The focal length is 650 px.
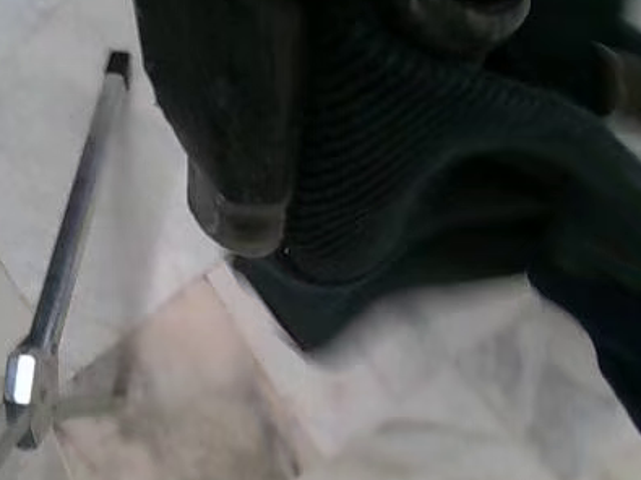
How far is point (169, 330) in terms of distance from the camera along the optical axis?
31.00 inches

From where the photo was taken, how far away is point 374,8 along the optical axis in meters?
0.064

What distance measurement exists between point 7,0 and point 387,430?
68.0 cm

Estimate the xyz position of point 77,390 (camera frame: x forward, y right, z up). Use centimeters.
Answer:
(81.4, -31.9, -19.6)

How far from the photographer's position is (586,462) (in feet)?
2.920

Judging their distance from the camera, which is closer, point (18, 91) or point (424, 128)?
point (424, 128)

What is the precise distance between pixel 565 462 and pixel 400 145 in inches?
36.66

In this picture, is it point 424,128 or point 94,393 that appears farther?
point 94,393

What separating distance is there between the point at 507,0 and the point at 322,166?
0.079ft

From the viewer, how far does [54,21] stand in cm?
68.9

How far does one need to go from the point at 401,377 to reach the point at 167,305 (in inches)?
12.09

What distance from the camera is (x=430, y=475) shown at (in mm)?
879

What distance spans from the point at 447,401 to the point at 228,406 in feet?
0.929

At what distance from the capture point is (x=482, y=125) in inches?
2.80

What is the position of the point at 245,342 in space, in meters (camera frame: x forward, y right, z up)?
(0.798, -0.093, -0.128)

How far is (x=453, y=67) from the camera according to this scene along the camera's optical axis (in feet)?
0.221

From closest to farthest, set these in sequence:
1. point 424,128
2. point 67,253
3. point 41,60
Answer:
1. point 424,128
2. point 67,253
3. point 41,60

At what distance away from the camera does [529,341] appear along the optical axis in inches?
32.32

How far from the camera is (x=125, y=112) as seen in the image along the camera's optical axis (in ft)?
2.326

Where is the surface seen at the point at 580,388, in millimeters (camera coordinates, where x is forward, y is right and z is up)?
(846, 328, -189)

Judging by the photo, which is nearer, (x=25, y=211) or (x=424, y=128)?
(x=424, y=128)

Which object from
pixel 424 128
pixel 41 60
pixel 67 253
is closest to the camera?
pixel 424 128
